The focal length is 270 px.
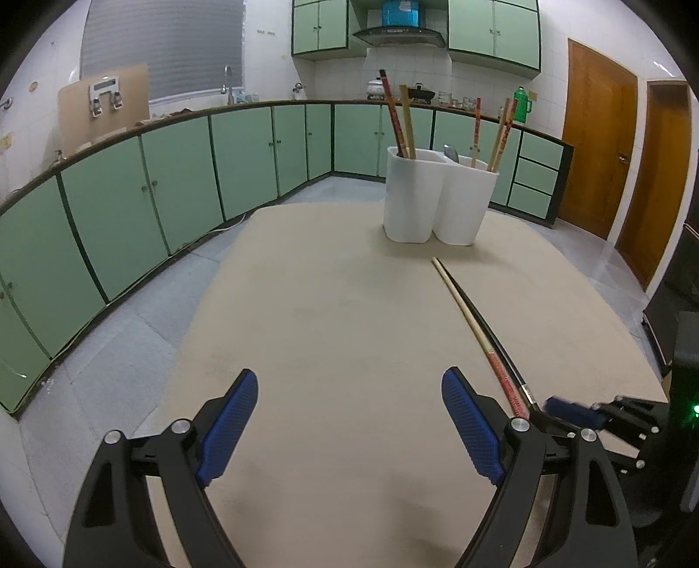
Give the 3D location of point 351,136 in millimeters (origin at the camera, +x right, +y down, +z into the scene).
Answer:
(17, -1485, 2147)

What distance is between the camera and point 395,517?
0.121 meters

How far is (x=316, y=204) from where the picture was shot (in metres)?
0.468

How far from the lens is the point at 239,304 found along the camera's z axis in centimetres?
26.6

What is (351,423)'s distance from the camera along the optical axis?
0.174 meters

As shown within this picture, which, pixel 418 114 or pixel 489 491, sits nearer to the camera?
pixel 489 491

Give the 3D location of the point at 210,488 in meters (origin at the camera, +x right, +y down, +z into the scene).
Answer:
(-0.092, 0.127, 0.127)

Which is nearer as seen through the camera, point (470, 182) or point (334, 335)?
point (334, 335)

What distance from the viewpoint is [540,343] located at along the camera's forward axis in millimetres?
227

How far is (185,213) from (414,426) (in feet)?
4.927

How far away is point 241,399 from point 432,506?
0.135m

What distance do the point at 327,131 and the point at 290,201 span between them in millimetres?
872

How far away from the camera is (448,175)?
0.965 ft

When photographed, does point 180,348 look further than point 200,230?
No

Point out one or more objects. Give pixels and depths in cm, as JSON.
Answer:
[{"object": "red chopstick", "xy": [502, 372], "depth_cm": 20.0}, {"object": "holder", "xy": [432, 204], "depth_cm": 32.5}]

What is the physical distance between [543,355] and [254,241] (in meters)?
0.395

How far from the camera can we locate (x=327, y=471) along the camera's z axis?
0.146m

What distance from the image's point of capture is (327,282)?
29.6 centimetres
